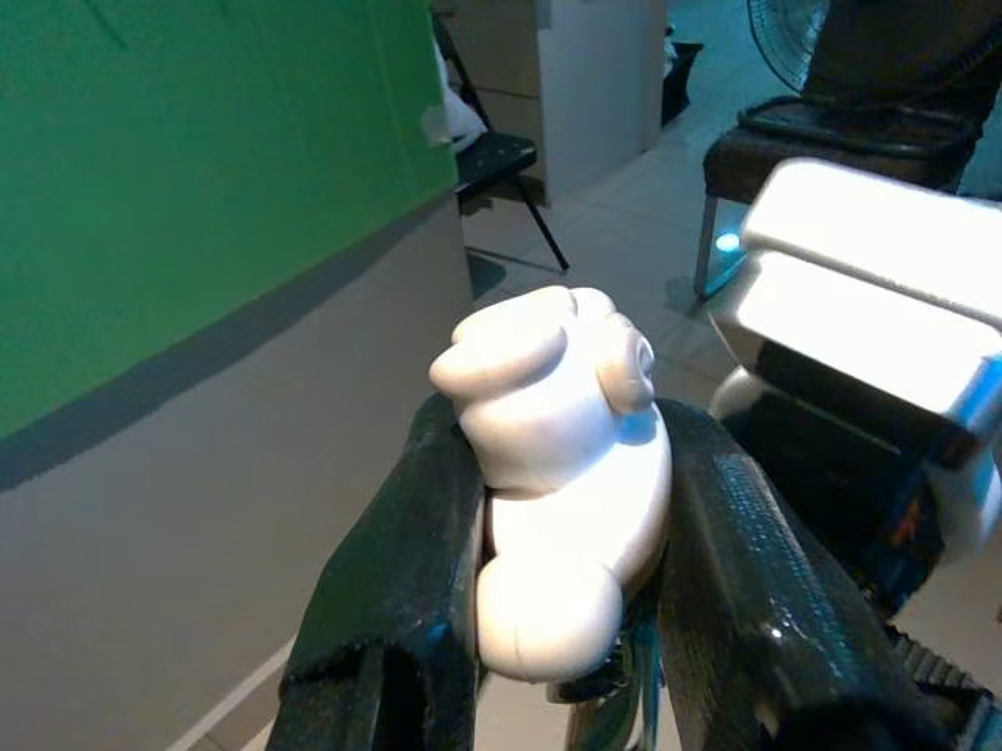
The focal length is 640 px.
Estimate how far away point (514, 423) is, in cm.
7.3
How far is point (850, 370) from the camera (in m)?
0.089
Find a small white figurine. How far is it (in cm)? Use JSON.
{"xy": [544, 371], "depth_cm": 7.4}
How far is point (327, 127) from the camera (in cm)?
59.9
